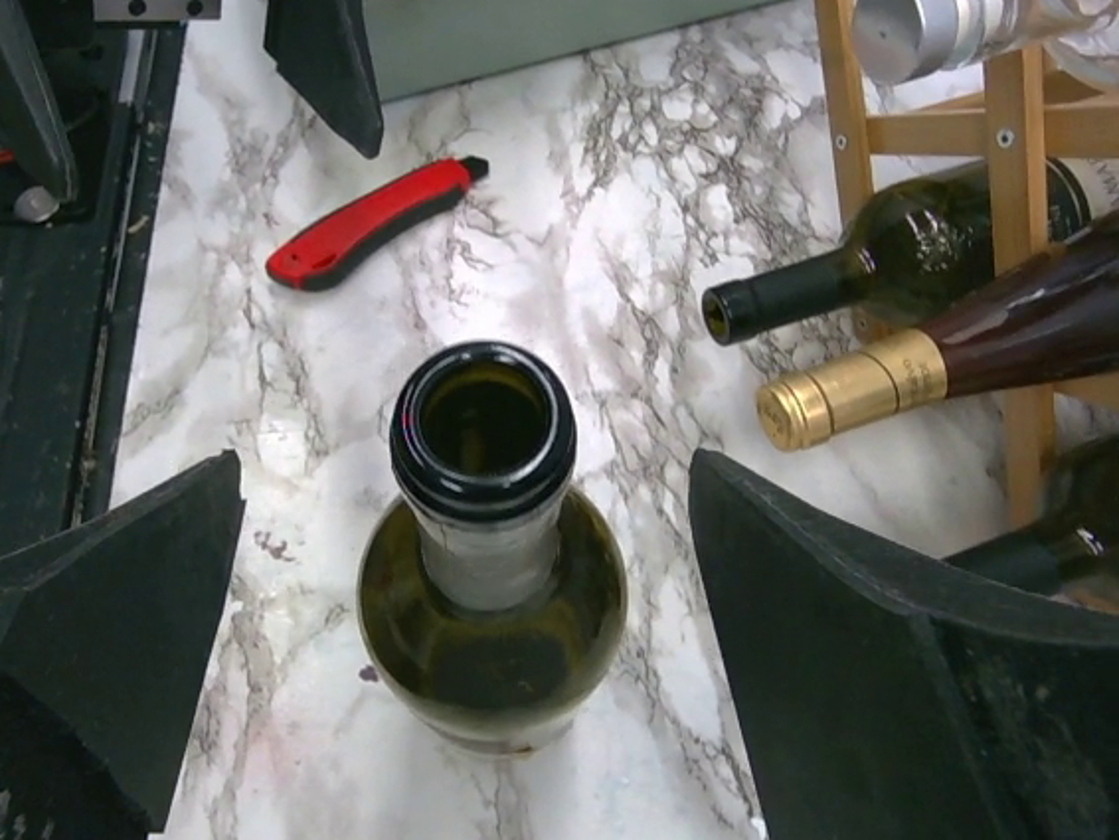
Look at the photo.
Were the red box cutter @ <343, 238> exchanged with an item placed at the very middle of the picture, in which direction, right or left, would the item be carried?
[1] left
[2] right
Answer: 1
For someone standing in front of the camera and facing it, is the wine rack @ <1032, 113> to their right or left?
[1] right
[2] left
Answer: 2
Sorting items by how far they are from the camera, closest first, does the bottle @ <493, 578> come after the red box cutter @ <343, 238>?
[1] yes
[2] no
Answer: 2
